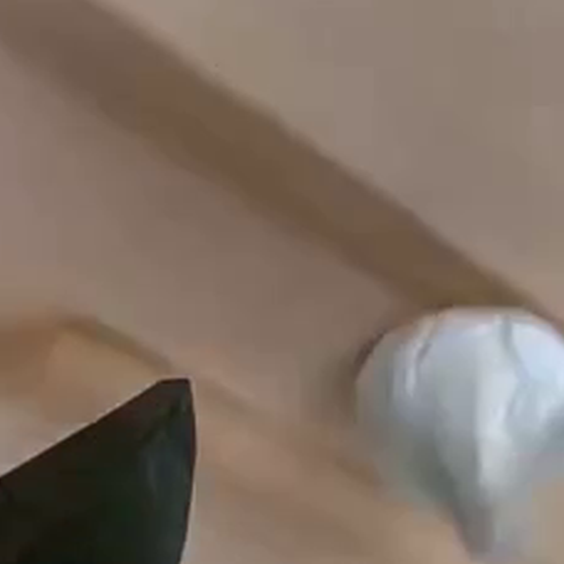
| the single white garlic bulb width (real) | 1.1 inches |
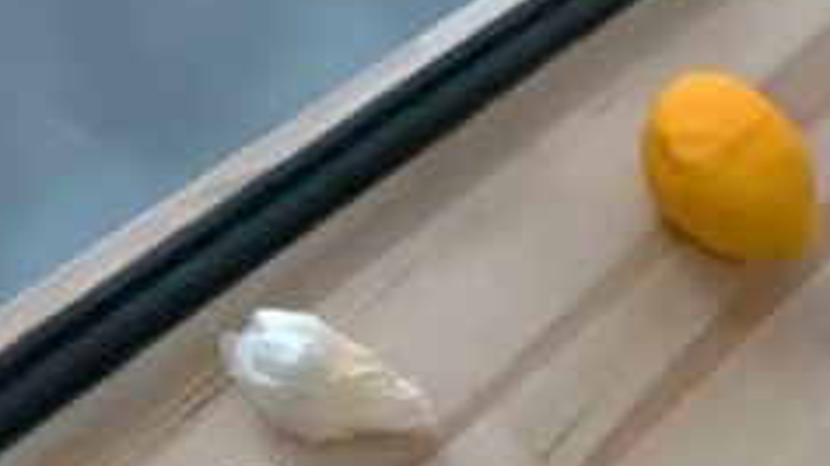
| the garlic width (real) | 1.4 inches |
